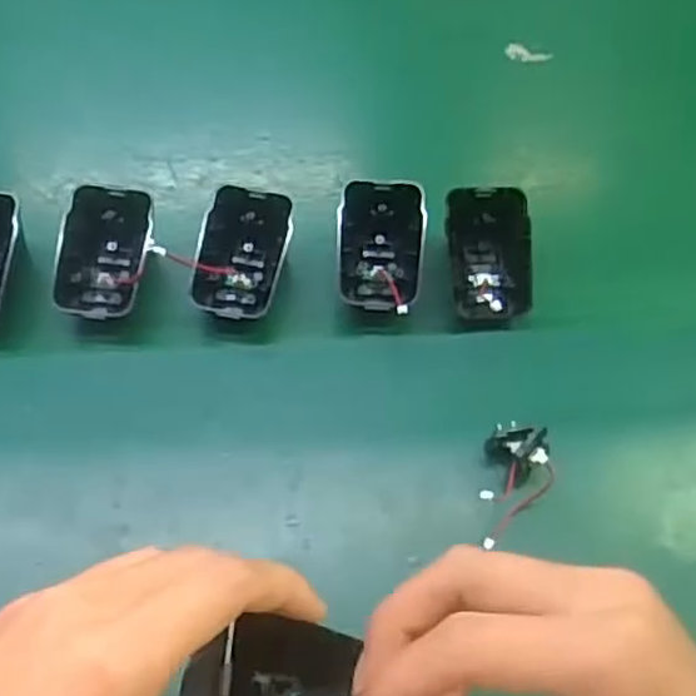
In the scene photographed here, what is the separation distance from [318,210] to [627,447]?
21.6cm

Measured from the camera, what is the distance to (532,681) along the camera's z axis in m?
0.212

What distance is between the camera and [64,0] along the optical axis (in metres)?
0.775

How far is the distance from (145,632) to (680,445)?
11.32 inches

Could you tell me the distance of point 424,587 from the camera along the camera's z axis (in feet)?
0.804

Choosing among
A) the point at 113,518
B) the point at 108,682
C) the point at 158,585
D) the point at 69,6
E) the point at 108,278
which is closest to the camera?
the point at 108,682

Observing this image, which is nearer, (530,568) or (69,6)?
(530,568)

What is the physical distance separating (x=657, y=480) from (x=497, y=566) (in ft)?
0.607

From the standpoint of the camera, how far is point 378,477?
37.4cm

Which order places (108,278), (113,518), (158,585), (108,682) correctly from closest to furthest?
(108,682) < (158,585) < (113,518) < (108,278)

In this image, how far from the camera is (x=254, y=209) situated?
0.424 meters

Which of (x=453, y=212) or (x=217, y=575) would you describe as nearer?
(x=217, y=575)

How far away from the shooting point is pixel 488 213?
1.402 feet

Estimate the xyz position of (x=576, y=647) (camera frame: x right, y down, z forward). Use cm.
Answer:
(6.0, 7.9, 21.1)

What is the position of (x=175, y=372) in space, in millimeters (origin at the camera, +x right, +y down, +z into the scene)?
(-87, 12, 407)

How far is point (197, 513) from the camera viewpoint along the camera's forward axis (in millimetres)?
361

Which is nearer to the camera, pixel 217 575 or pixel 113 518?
pixel 217 575

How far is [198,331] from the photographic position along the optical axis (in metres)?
0.435

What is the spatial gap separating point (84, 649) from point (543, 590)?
127 millimetres

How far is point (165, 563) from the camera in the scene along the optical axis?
233 millimetres

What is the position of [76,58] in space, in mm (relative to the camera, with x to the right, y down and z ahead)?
(-275, -294, 822)

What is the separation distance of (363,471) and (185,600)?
17.1 cm

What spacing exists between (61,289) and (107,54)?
0.503 meters
